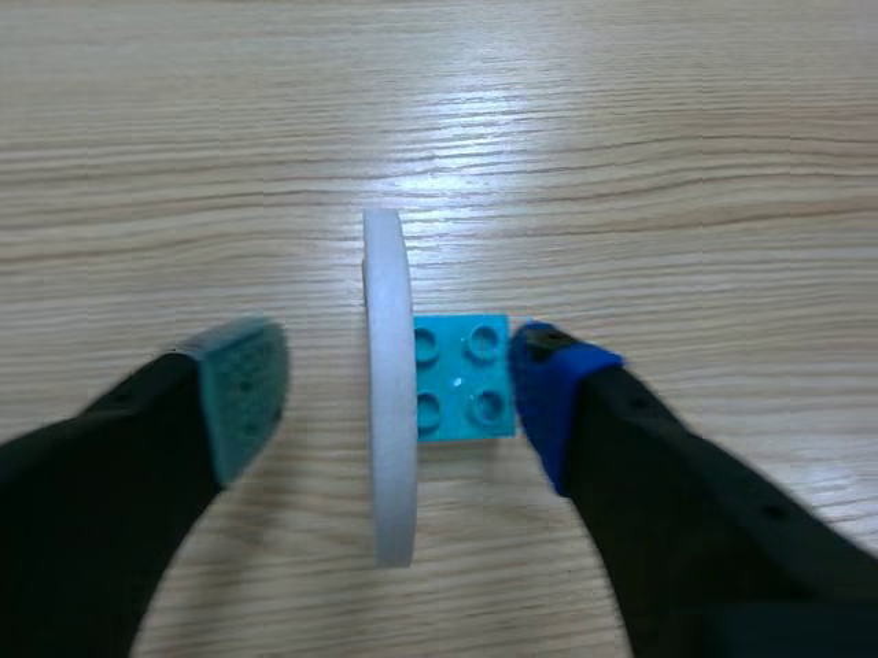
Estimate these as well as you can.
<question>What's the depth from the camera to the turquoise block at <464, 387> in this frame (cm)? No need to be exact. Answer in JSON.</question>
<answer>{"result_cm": 14}</answer>
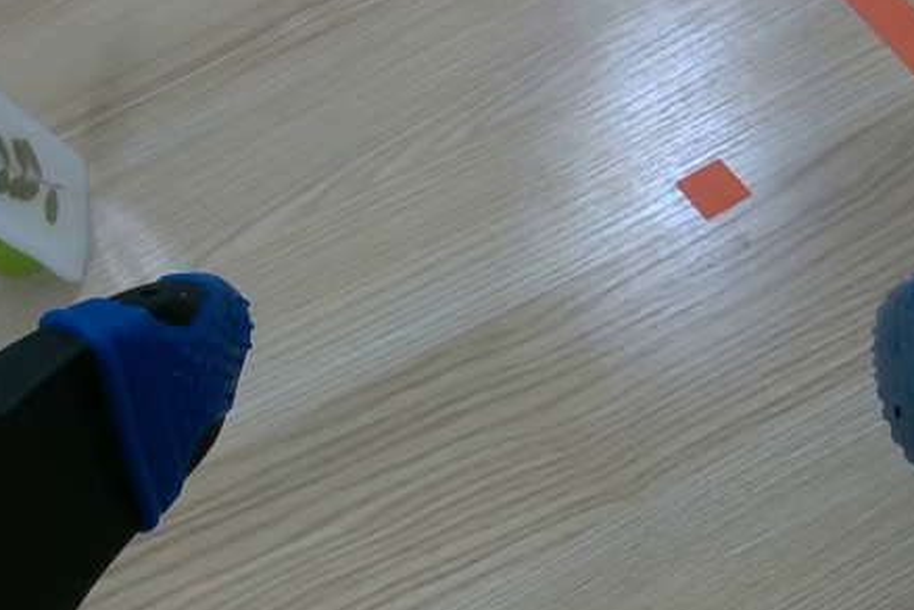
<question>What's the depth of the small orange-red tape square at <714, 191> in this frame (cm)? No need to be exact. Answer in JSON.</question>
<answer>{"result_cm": 31}</answer>
